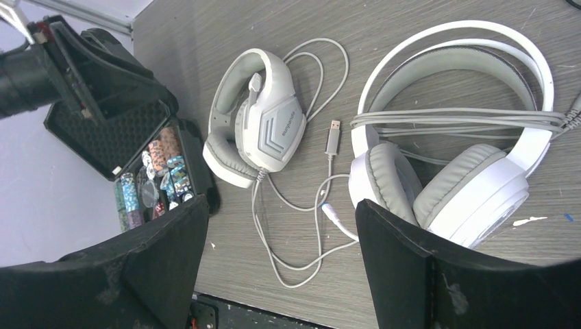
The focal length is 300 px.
Q1. Determine how far the end effector tips are from the grey ear cushion near 483,154. A rough figure will do.
A1. 19 centimetres

Q2. Is the white headset near 249,147 positioned to the left or right of the gripper in this frame?
A2. Left

Q3. how far do the fingers have to go forward to get to the white headset near 249,147
A rough figure will do.
A3. 19 centimetres

